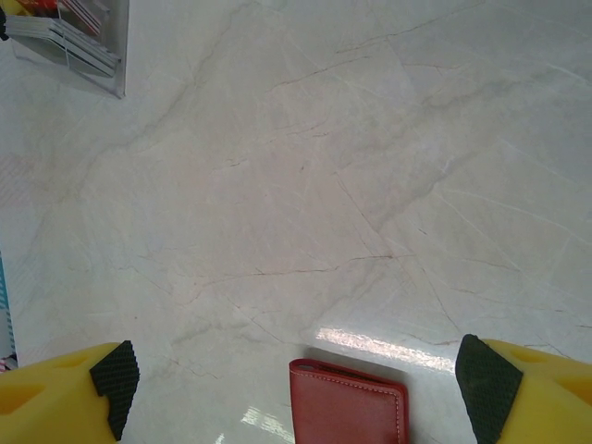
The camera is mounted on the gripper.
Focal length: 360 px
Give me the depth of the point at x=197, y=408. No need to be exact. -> 0.33 metres
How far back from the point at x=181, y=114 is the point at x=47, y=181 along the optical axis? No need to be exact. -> 0.15 metres
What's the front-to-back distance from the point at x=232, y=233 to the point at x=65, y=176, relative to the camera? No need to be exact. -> 0.14 metres
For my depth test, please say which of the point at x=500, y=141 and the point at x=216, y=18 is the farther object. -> The point at x=216, y=18
